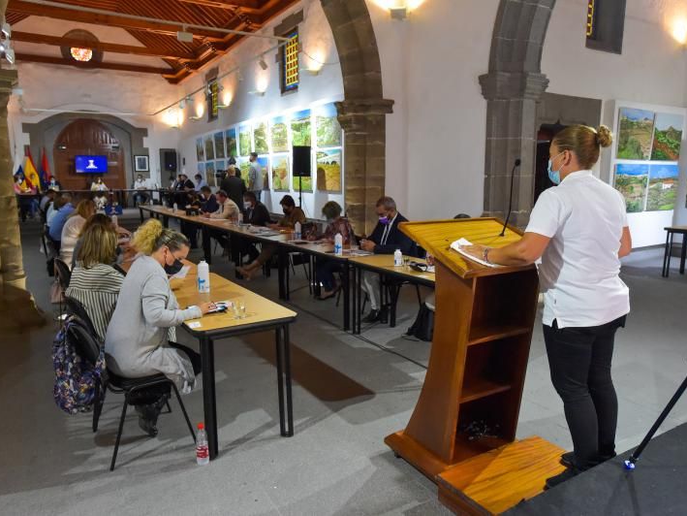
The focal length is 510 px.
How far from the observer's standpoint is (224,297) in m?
3.53

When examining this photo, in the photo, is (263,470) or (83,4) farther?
(83,4)

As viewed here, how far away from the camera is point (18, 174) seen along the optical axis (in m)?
16.2

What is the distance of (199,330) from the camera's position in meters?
2.72

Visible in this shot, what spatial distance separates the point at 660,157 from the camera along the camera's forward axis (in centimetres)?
953

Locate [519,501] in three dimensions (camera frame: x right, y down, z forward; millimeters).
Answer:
(715, 988, 2062)

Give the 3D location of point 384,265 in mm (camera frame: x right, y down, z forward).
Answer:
(370, 66, 4626)

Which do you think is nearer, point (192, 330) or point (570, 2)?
point (192, 330)

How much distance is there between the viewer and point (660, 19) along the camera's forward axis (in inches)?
365

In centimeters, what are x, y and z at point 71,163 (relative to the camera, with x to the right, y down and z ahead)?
(-979, -340, 1843)

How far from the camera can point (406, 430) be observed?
2853 mm

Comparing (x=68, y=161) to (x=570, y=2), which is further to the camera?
(x=68, y=161)

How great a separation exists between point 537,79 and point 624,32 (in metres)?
3.38

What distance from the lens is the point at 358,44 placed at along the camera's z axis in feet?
24.3

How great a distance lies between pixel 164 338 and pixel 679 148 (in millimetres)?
10581

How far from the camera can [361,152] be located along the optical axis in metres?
7.67

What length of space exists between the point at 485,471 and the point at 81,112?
1943 centimetres

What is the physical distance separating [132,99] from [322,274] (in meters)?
15.7

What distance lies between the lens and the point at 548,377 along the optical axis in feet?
13.0

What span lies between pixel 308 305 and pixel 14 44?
636 inches

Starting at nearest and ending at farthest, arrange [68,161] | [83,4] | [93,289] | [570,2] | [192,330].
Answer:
[192,330]
[93,289]
[570,2]
[83,4]
[68,161]

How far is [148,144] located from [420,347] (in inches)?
683

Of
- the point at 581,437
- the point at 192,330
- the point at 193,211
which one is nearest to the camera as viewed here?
the point at 581,437
